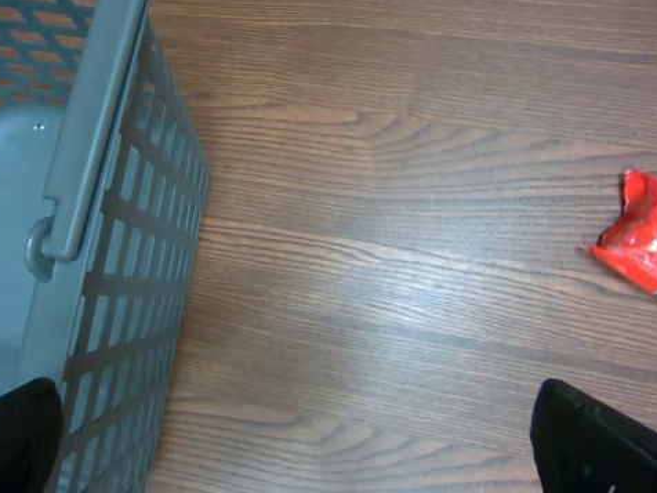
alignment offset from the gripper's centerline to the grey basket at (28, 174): 26.0 centimetres to the left and 5.9 centimetres down
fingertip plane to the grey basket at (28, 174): 35.7 centimetres
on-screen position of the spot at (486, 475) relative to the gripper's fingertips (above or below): below
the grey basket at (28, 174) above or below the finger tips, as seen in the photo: above
